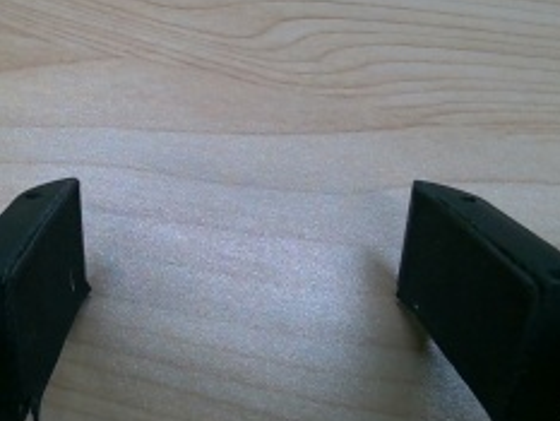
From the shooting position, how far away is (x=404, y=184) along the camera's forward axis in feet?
0.404

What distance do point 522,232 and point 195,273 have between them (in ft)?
0.192

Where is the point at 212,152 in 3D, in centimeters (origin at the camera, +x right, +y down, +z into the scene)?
(-1.6, -1.3, 12.0)

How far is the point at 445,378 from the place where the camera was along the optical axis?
10.4 centimetres

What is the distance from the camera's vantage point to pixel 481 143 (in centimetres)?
13.2

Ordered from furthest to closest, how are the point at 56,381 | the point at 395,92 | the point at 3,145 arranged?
the point at 395,92 → the point at 3,145 → the point at 56,381

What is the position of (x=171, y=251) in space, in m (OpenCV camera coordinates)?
(-0.023, 0.009, 0.108)

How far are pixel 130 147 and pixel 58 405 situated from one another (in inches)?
2.23

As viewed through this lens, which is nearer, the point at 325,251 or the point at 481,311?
the point at 481,311

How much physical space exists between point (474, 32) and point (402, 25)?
2.0 cm

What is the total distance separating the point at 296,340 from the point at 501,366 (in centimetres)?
3.9

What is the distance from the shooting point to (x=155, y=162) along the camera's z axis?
117 millimetres

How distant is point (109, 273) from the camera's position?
0.340ft

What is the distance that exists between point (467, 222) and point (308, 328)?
39 mm

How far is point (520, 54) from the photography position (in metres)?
0.147

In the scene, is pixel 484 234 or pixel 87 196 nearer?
pixel 484 234

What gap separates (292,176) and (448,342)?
0.051 meters

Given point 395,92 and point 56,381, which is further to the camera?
point 395,92

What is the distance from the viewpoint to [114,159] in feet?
0.379

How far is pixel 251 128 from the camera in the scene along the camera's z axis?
0.124 metres

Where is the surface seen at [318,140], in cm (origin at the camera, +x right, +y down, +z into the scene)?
(0.9, -1.7, 12.6)

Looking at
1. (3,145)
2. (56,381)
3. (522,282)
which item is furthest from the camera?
(3,145)

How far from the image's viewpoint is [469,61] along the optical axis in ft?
0.472
